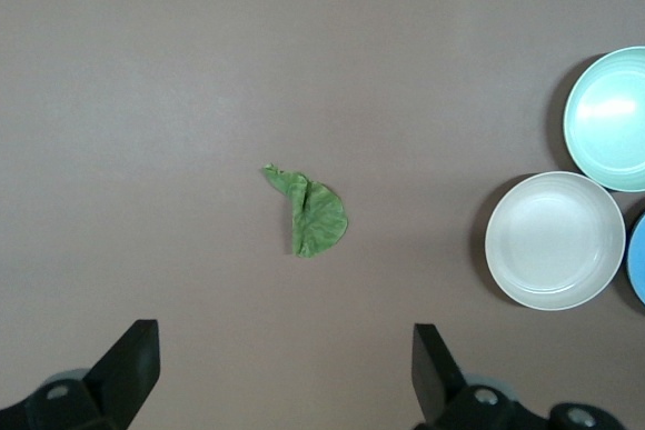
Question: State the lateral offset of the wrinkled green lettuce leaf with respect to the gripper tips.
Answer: 1.6 cm right.

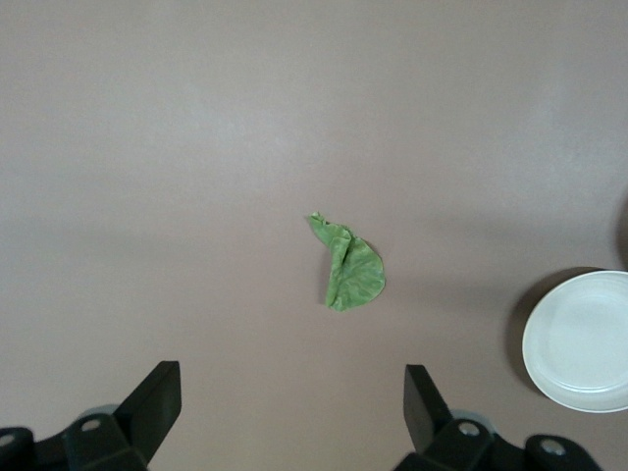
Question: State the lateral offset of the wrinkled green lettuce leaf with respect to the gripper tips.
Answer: 6.5 cm right.

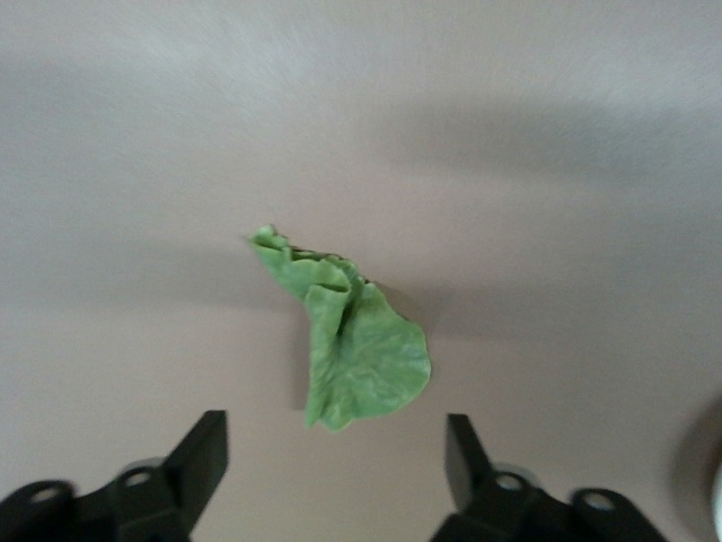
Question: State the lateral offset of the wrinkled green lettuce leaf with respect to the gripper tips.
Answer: 1.3 cm right.

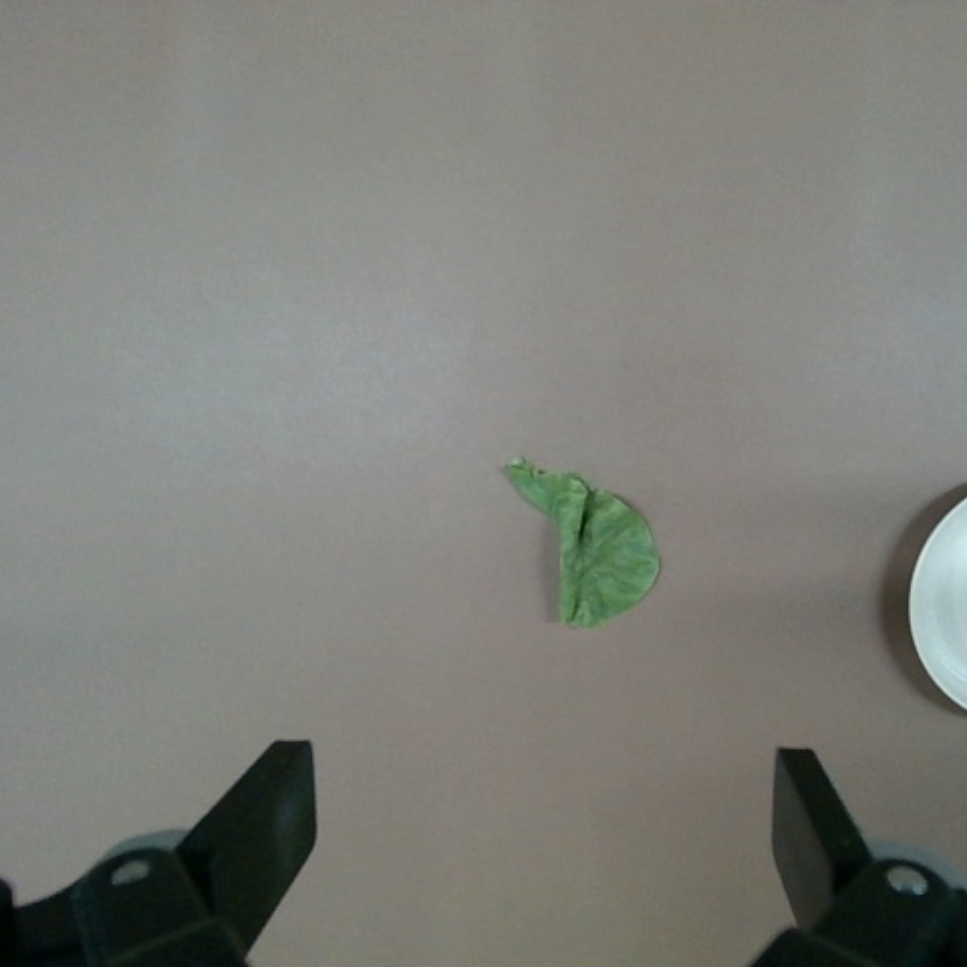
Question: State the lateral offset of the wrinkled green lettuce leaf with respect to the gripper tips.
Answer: 2.1 cm right.

